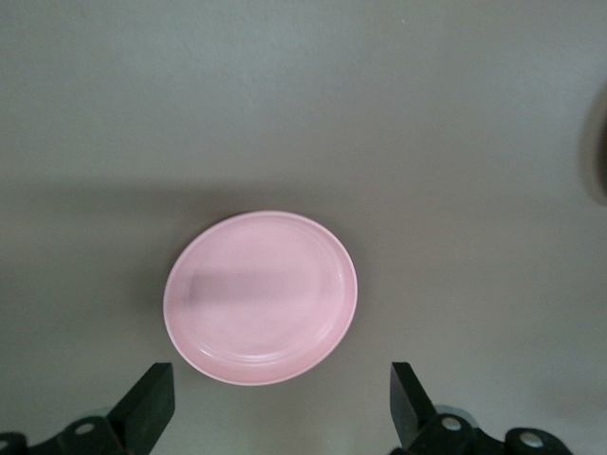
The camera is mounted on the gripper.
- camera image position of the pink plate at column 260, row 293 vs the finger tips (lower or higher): higher
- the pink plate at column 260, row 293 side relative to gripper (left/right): left
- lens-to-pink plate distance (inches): 16
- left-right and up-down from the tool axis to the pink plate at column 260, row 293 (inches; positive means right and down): (-2, 1)
